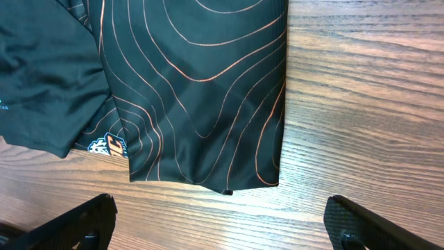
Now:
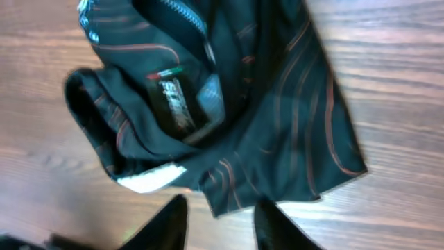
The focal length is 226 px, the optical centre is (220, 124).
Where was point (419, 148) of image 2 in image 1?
[340, 149]
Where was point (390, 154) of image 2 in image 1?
[317, 153]
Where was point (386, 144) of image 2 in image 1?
[312, 144]
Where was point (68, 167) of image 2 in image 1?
[20, 151]
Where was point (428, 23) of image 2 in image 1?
[341, 34]
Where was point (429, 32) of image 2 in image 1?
[342, 42]
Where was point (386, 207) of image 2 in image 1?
[315, 205]
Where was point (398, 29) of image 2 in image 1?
[318, 37]
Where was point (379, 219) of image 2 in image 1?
[309, 217]
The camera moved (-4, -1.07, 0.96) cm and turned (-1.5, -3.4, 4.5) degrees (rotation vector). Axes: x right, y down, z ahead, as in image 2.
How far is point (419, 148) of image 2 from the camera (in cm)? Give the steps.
Match in image 1: (340, 149)
Lens distortion: small
Without the rotation = (340, 149) rotated by (1.5, 3.4, -4.5) degrees = (359, 133)
Shift in x = 359 − 419 = -60 px
Pixels from centre = 359 − 220 = 139 px
Depth = (focal length × move right − pixels from centre × move ahead) / shift = (226 × (-4) − 139 × 0.96) / (-60) = (-904 − 133.44) / (-60) = -1037.44 / (-60) = 17.3 cm
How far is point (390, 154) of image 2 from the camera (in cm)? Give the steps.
Match in image 1: (317, 153)
Lens distortion: small
Without the rotation = (317, 153) rotated by (1.5, 3.4, -4.5) degrees = (335, 139)
Shift in x = 335 − 390 = -55 px
Pixels from centre = 335 − 220 = 115 px
Depth = (focal length × move right − pixels from centre × move ahead) / shift = (226 × (-4) − 115 × 0.96) / (-55) = (-904 − 110.4) / (-55) = -1014.4 / (-55) = 18.4 cm
